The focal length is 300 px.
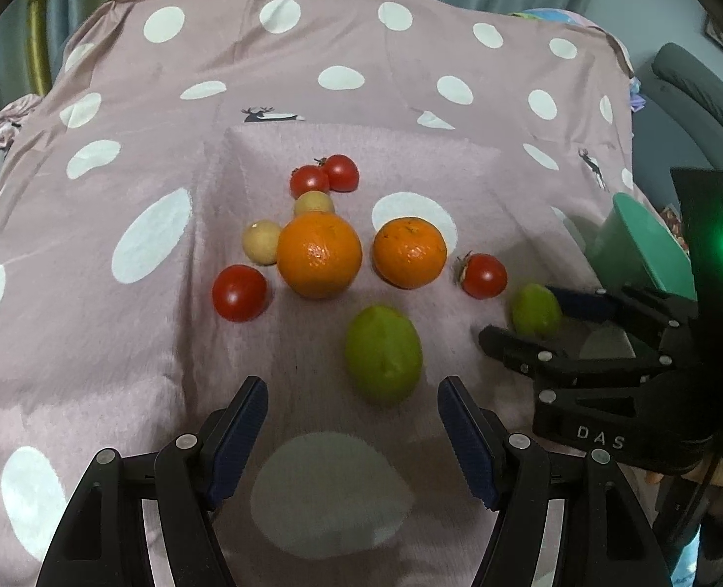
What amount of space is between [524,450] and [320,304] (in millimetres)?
127

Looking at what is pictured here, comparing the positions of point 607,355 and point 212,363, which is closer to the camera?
point 212,363

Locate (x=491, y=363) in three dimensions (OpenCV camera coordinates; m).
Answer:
(0.077, 0.041, 0.164)

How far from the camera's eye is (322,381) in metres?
0.143

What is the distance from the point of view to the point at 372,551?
0.256ft

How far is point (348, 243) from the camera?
151 millimetres

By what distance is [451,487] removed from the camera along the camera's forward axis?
11.7 centimetres

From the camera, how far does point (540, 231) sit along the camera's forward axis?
0.217 m

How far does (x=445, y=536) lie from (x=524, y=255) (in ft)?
0.654

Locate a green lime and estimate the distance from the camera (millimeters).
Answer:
(384,354), 125 millimeters

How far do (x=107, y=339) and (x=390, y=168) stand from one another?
24.1 centimetres

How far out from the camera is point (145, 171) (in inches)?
7.55

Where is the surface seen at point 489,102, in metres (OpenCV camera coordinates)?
(0.231, -0.342, 0.428)

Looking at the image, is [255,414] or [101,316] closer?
[255,414]

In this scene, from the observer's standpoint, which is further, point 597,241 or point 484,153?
point 484,153

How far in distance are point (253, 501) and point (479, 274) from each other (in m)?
0.171

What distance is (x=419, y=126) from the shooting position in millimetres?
295

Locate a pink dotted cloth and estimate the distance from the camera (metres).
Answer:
(160, 309), 0.117 metres

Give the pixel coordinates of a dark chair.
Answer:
(702, 98)

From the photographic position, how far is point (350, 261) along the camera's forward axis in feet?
0.500
